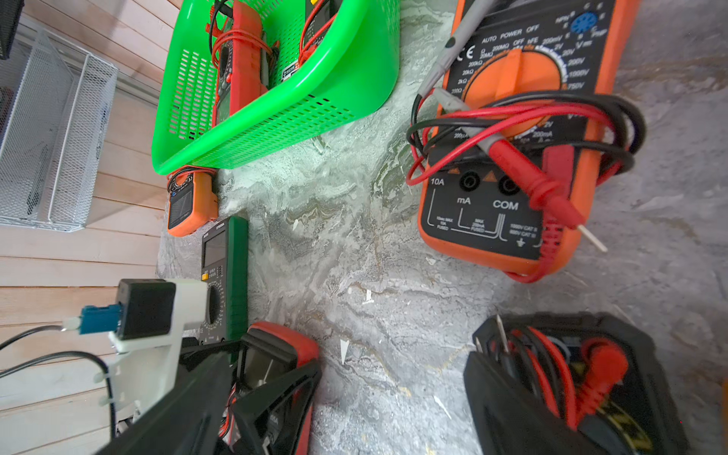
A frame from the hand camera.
Kindly provide the distance between point column 338, row 353 and point column 249, row 248. [centimetres] Round it.

19 cm

need distance point column 469, row 100 to point column 360, row 311
[centimetres] Round it.

16 cm

Can you see whether point column 420, row 394 or point column 360, row 311 is farther from the camera?

Point column 360, row 311

